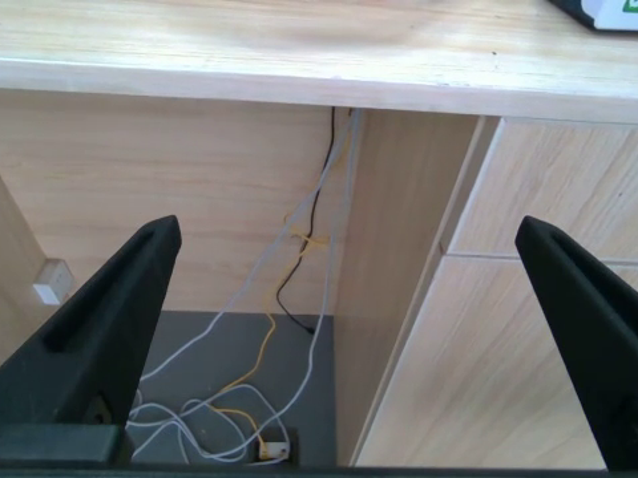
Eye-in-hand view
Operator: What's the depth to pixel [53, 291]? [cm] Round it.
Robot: 107
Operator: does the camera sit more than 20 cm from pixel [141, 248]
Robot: No
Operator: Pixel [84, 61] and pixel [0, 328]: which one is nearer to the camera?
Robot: pixel [84, 61]
